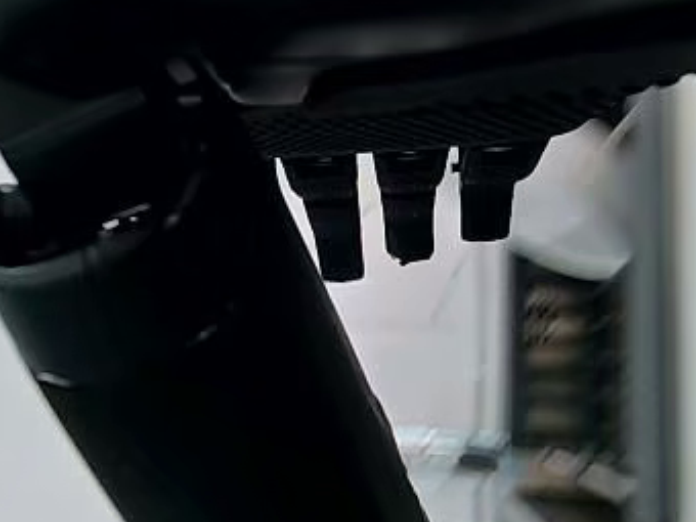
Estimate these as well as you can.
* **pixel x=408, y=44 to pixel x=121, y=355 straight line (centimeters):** 4
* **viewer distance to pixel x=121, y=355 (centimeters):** 6
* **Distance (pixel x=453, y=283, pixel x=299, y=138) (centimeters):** 63
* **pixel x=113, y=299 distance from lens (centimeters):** 5
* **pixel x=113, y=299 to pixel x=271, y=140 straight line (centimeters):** 4
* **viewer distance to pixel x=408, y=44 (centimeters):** 5
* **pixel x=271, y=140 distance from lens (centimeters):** 9
